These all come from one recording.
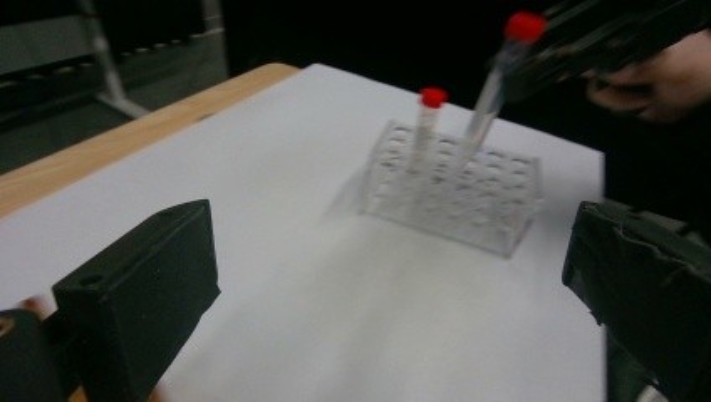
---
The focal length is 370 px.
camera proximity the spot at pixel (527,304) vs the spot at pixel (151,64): The spot at pixel (527,304)
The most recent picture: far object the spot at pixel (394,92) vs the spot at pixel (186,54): The spot at pixel (186,54)
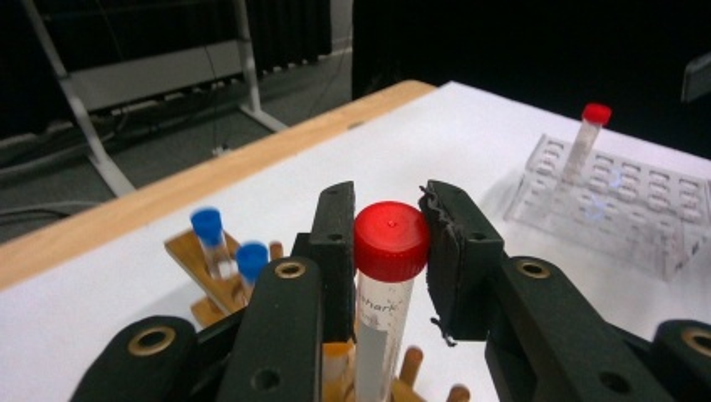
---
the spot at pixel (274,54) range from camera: 237.2cm
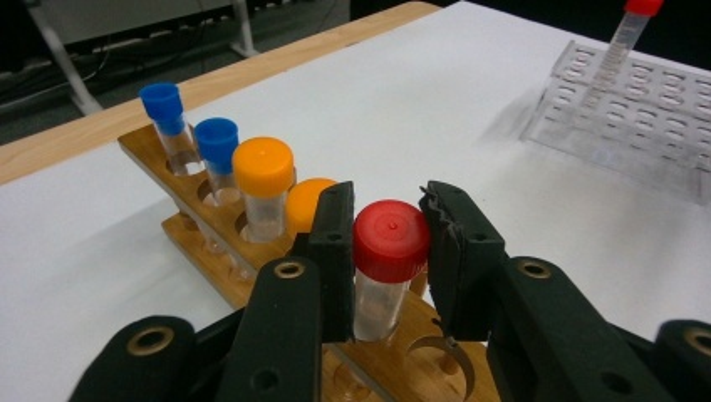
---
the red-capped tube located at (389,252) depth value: 8.5cm
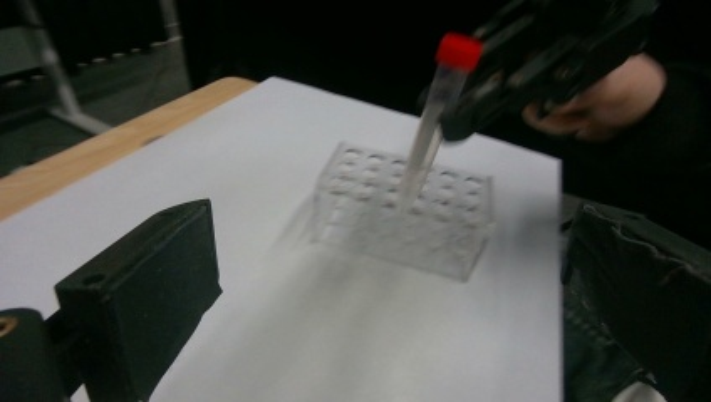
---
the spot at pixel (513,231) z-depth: 40.3cm
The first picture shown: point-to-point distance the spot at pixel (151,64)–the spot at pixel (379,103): 202.6cm
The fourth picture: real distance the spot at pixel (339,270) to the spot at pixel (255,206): 12.3cm
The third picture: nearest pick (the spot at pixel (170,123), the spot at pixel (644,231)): The spot at pixel (170,123)
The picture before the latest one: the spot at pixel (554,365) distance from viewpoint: 5.0cm
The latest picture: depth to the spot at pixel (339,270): 33.8cm
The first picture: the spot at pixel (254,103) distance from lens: 54.1cm
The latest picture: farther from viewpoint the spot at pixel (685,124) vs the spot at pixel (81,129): The spot at pixel (81,129)
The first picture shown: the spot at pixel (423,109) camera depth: 32.2cm
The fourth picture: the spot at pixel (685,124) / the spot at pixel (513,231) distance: 17.7cm
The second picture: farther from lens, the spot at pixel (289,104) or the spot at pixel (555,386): The spot at pixel (289,104)
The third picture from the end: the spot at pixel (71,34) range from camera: 155.0cm
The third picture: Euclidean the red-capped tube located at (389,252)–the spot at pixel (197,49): 213.6cm
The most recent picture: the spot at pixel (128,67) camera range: 209.7cm
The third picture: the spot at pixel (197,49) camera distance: 188.0cm
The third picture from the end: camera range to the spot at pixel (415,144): 52.5cm
